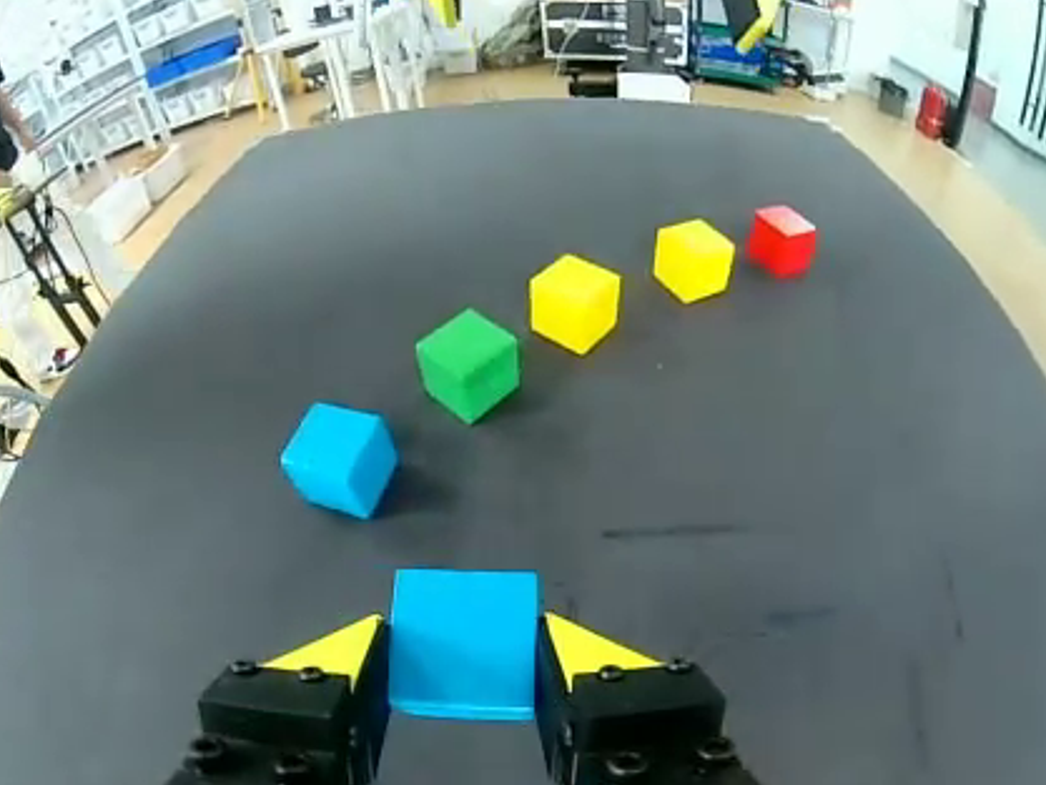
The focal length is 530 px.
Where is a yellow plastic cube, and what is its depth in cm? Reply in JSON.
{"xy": [573, 292], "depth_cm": 22.7}
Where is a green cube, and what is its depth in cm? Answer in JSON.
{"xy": [467, 359], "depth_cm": 20.8}
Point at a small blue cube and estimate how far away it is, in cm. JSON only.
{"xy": [339, 460], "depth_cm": 18.2}
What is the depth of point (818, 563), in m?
0.165
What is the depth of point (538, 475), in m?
0.205
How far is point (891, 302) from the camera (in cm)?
24.8
